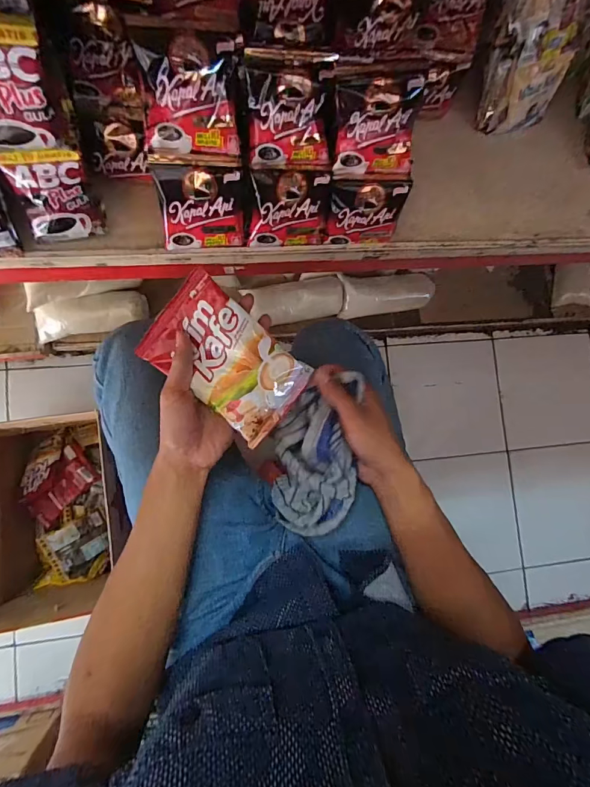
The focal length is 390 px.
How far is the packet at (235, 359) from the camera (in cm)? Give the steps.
Edges: (165, 307), (288, 410)
Actual size ≈ 16.1 cm
Size in pixels = √((288 - 165)² + (410 - 307)²) = 160 px
Depth = focal length × actual size / size in pixels = 390 × 16.1 / 160 = 39.2 cm
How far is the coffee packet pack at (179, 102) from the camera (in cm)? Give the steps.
Edges: (184, 32), (184, 157)
Actual size ≈ 11.5 cm
Size in pixels = 157 - 32 = 125 px
Depth = focal length × actual size / size in pixels = 390 × 11.5 / 125 = 35.9 cm
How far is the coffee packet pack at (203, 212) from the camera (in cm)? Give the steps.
Edges: (160, 205), (243, 205)
Actual size ≈ 9.1 cm
Size in pixels = 243 - 160 = 83 px
Depth = focal length × actual size / size in pixels = 390 × 9.1 / 83 = 42.8 cm
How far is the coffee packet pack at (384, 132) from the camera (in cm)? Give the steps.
Edges: (378, 77), (378, 177)
Actual size ≈ 10.3 cm
Size in pixels = 177 - 77 = 100 px
Depth = focal length × actual size / size in pixels = 390 × 10.3 / 100 = 40.2 cm
